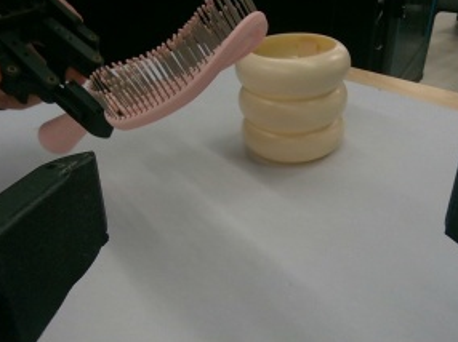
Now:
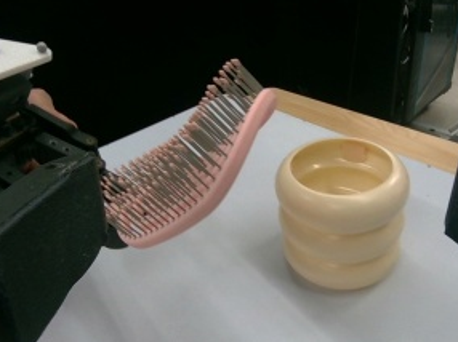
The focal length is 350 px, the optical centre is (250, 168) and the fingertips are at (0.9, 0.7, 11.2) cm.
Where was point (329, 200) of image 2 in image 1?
[281, 65]
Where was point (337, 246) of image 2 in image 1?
[288, 113]
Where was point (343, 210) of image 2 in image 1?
[293, 73]
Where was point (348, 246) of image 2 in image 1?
[297, 112]
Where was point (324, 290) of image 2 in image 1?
[276, 164]
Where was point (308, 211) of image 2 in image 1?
[264, 78]
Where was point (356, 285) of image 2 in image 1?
[304, 157]
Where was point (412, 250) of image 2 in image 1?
[355, 140]
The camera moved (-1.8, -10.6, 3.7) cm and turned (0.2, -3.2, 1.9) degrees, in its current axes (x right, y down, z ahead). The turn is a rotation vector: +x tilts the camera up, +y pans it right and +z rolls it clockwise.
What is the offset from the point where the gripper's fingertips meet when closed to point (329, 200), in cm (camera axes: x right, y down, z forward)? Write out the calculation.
Same point in image 1: (281, 65)
Lens distortion: small
With the camera's turn undone = (281, 65) rotated by (-0.2, 3.2, -1.9) degrees = (297, 64)
Parallax in y = 64 − 200 = -136 px
Pixels from centre = 64 − 168 = -104 px
Depth = (focal length × move down − pixels from centre × move ahead) ÷ parallax = (350 × (-10.6) − (-104) × 3.7) ÷ (-136) = (-3710 − (-384.8)) ÷ (-136) = -3325.2 ÷ (-136) = 24.4 cm
Right of the camera = (x − centre x) × depth ÷ focal length = (329 − 250) × 24.4 ÷ 350 = 5.5 cm
Down from the camera = (y − centre y) × depth ÷ focal length = (200 − 168) × 24.4 ÷ 350 = 2.2 cm
Offset = (right, down, depth) − fingertips = (5.5, 2.2, 24.4) − (0.9, 0.7, 11.2) = (4.6, 1.5, 13.2) cm
Between the fingers? no
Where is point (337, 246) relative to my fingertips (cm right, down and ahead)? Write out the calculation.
Same point in image 1: (288, 113)
Lens distortion: small
With the camera's turn undone = (288, 113) rotated by (-0.2, 3.2, -1.9) degrees = (306, 112)
Parallax in y = 112 − 246 = -134 px
Pixels from centre = 112 − 168 = -56 px
Depth = (focal length × move down − pixels from centre × move ahead) ÷ parallax = (350 × (-10.6) − (-56) × 3.7) ÷ (-134) = (-3710 − (-207.2)) ÷ (-134) = -3502.8 ÷ (-134) = 26.1 cm
Right of the camera = (x − centre x) × depth ÷ focal length = (337 − 250) × 26.1 ÷ 350 = 6.5 cm
Down from the camera = (y − centre y) × depth ÷ focal length = (246 − 168) × 26.1 ÷ 350 = 5.8 cm
Offset = (right, down, depth) − fingertips = (6.5, 5.8, 26.1) − (0.9, 0.7, 11.2) = (5.6, 5.1, 14.9) cm
Between the fingers? no
